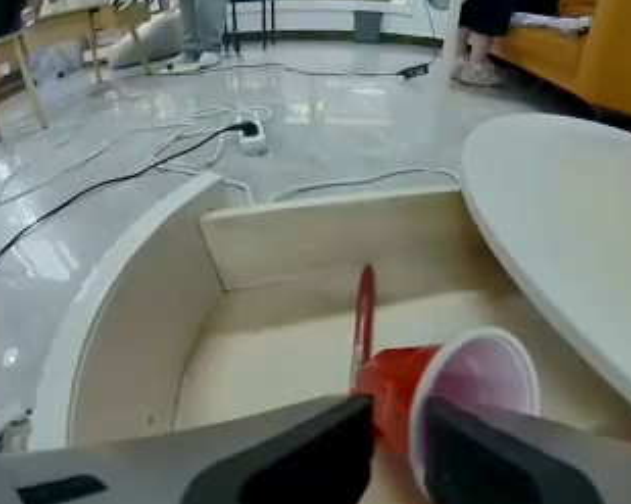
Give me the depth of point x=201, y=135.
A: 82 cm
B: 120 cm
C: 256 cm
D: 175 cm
A
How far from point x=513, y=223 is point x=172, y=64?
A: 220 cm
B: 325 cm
A
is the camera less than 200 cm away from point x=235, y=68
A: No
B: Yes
B
